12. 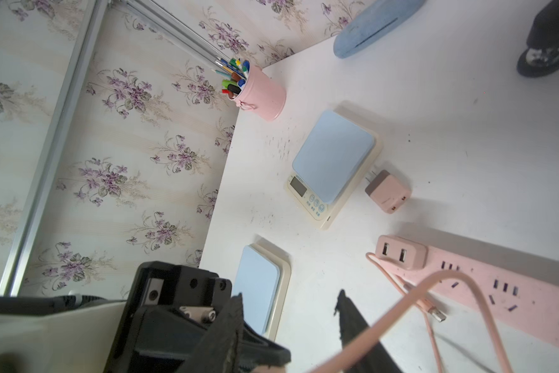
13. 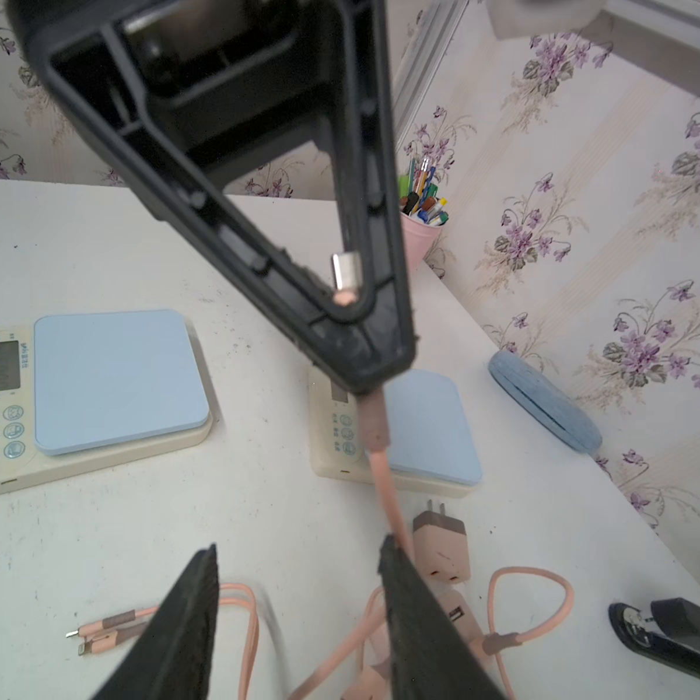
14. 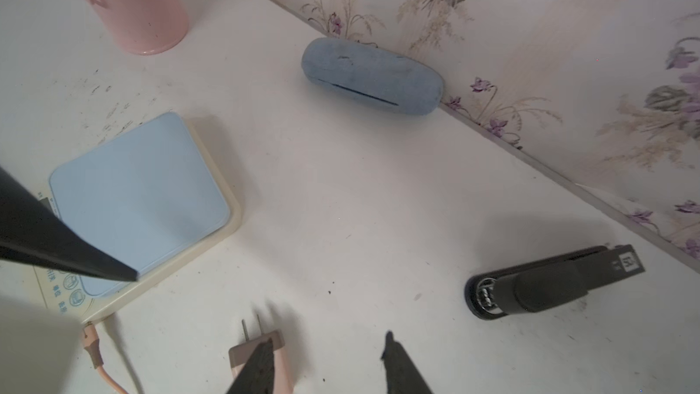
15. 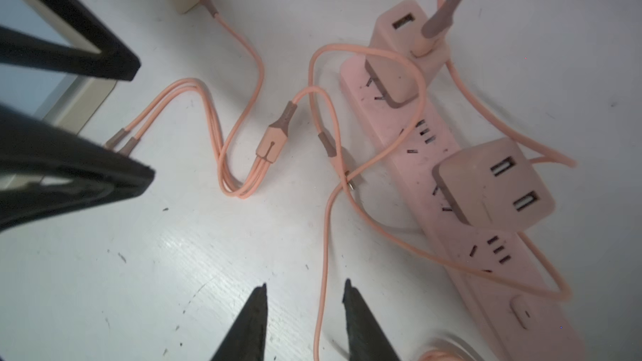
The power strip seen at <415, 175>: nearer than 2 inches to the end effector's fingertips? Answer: no
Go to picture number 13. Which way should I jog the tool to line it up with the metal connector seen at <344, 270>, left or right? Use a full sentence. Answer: Horizontally, the metal connector seen at <344, 270> is offset from the gripper to the right.
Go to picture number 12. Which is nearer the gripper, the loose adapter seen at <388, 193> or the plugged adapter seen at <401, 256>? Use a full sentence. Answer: If you compare the plugged adapter seen at <401, 256> and the loose adapter seen at <388, 193>, the one nearest the gripper jaws is the plugged adapter.
